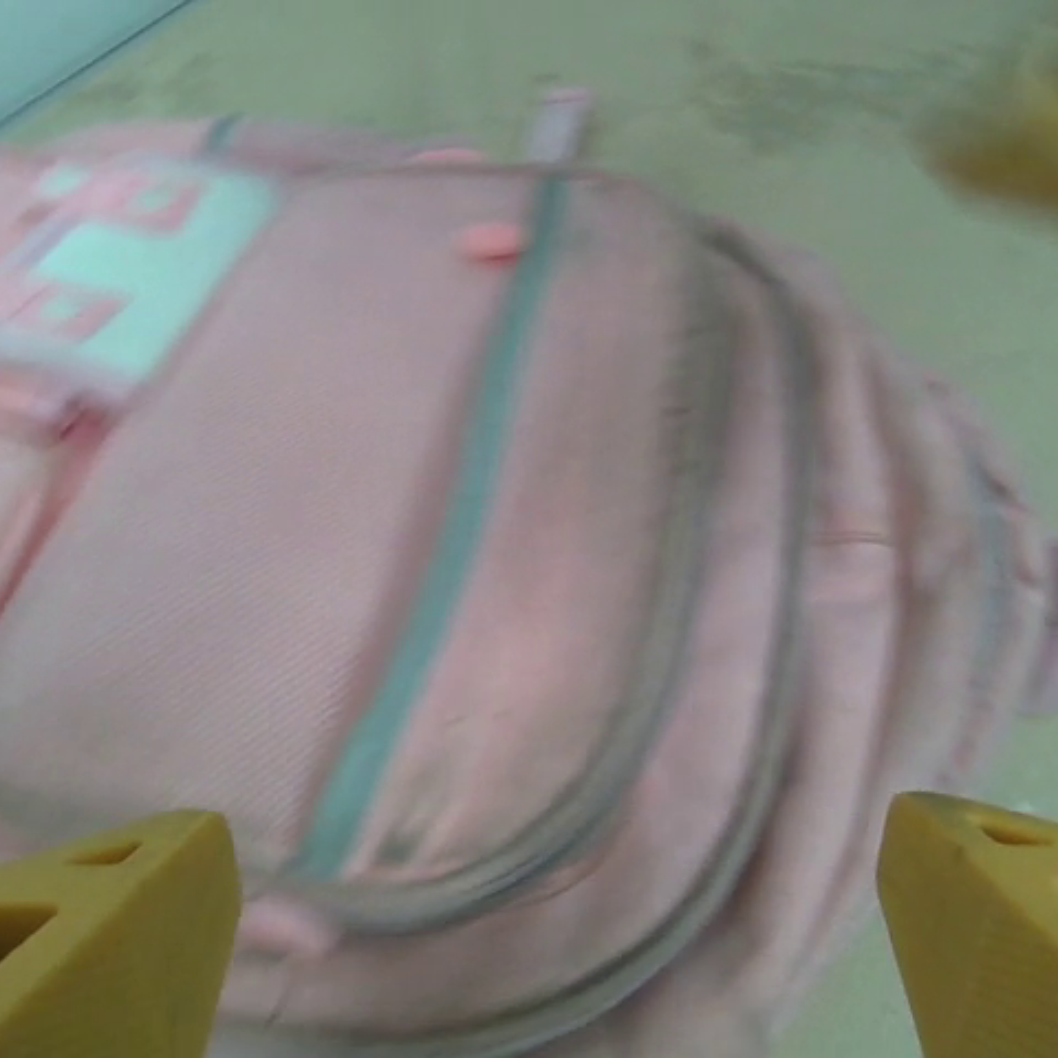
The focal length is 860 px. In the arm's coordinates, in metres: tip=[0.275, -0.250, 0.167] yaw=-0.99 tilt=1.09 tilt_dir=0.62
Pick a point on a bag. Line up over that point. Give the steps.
Bag: at (508, 552)
Where the gripper would land: (576, 965)
Offset right in the picture ≈ -0.014 m
Offset up in the picture ≈ 0.080 m
Picture right, in the arm's axes = (cos(yaw), sin(yaw)) = (cos(-0.99), sin(-0.99)) = (0.549, -0.836)
Picture up, in the arm's axes = (-sin(yaw), cos(yaw)) = (0.836, 0.549)
Move = offset right × picture right + offset up × picture up = -0.014 × (0.549, -0.836) + 0.080 × (0.836, 0.549) = (0.059, 0.056) m
Target = tip + move = (0.275, -0.250) + (0.059, 0.056) = (0.334, -0.194) m
Length of the move = √(0.059² + 0.056²) = 0.081 m
Lined up before moving (within 0.02 m)? 0.081 ≥ 0.02, so no
